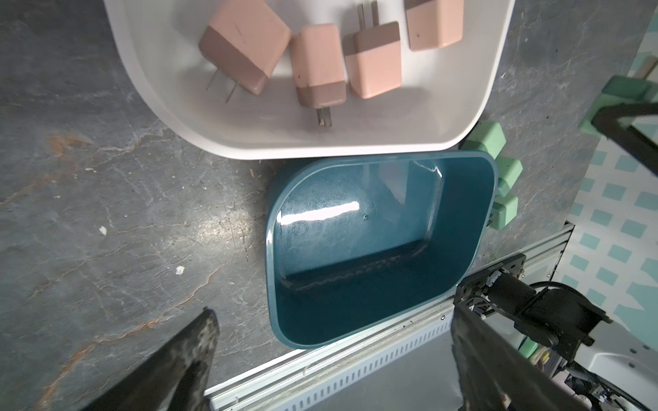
[INFO] nearest pick (point (503, 92), point (82, 106)): point (82, 106)
[INFO] nearest pick (point (418, 100), point (82, 221)): point (82, 221)
[INFO] nearest pick (point (332, 310), point (539, 69)): point (332, 310)
